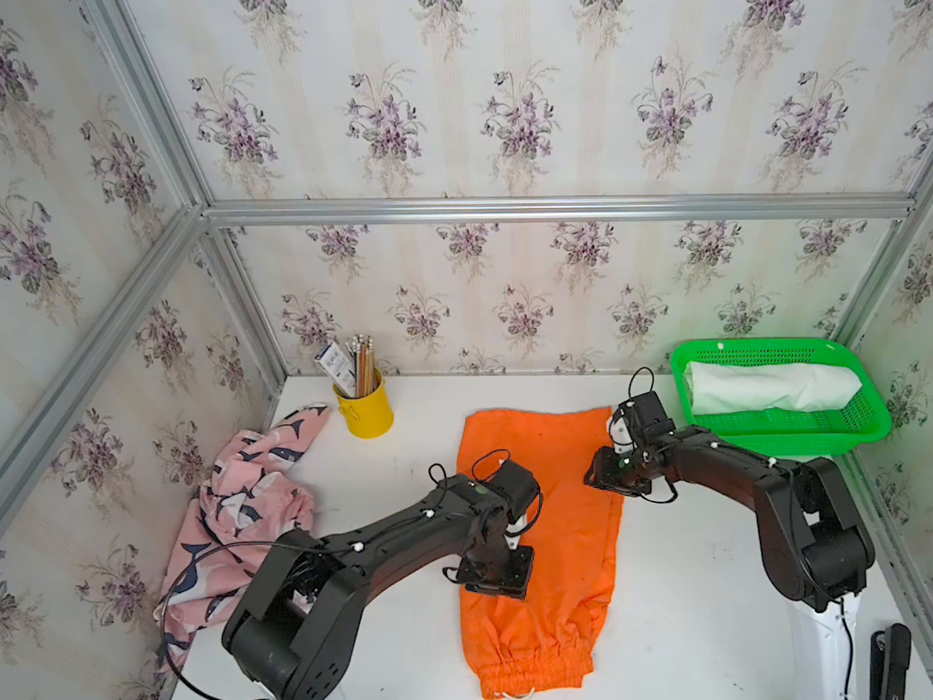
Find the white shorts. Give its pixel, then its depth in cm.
(709, 387), 112.7 cm
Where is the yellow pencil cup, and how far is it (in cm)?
(369, 416), 106.5 cm
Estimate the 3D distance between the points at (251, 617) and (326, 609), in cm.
7.4
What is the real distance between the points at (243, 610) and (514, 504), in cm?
34.7
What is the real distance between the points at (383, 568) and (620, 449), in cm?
52.5
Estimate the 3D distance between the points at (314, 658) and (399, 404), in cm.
77.7
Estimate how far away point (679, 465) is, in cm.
76.0
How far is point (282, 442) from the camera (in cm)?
102.1
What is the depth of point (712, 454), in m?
0.706
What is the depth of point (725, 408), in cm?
113.1
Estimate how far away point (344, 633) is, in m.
0.458
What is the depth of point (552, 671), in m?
0.806
